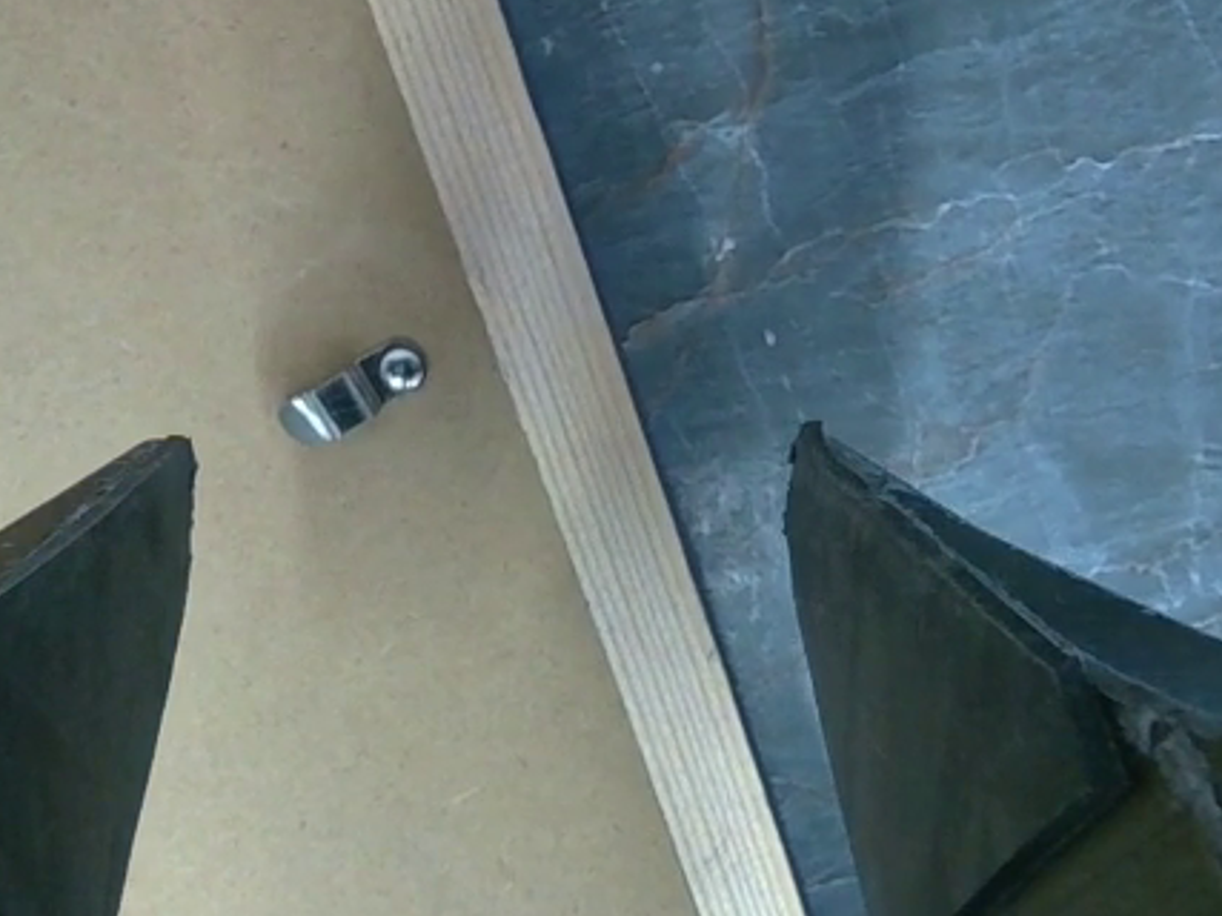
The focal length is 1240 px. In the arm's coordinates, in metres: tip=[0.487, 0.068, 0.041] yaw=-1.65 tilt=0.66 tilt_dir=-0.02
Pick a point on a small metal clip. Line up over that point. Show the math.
Small metal clip: at (333, 407)
Spot straight below the gripper: (498, 397)
Error right in the picture ≈ -0.023 m
Error up in the picture ≈ -0.001 m
Picture right, in the arm's axes = (cos(yaw), sin(yaw)) = (cos(-1.65), sin(-1.65)) = (-0.079, -0.997)
Picture up, in the arm's axes = (-sin(yaw), cos(yaw)) = (0.997, -0.079)
Move = error right × picture right + error up × picture up = -0.023 × (-0.079, -0.997) + (-0.001) × (0.997, -0.079) = (0.001, 0.023) m
New position = tip + move = (0.487, 0.068) + (0.001, 0.023) = (0.488, 0.091) m
Distance to move = √(0.001² + 0.023²) = 0.023 m
Lined up to begin with (within 0.02 m)? 0.023 ≥ 0.02, so no
